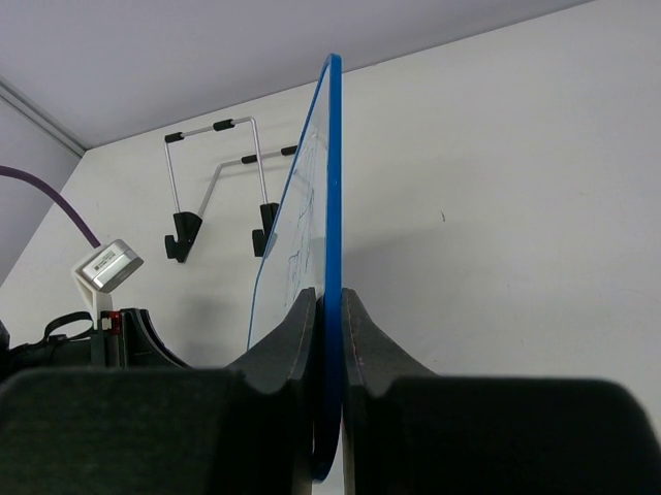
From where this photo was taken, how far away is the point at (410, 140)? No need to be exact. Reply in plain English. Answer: About 0.48m from the camera.
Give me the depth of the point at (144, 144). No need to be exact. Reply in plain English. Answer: 0.80m, roughly.
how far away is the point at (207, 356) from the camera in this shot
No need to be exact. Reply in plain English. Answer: Somewhere near 0.44m.
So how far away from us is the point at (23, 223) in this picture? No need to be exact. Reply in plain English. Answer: It's roughly 0.84m from the lens.
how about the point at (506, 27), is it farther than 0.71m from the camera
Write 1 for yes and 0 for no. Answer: 0
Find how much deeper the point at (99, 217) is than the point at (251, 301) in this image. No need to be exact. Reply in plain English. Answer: Roughly 0.27m.
